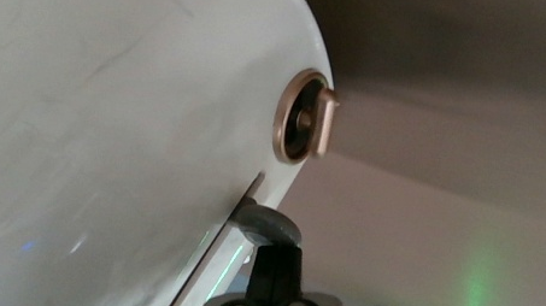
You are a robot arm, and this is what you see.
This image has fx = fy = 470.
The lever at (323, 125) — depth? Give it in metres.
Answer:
0.184 m.
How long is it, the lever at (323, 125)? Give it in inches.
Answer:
1.5 in.
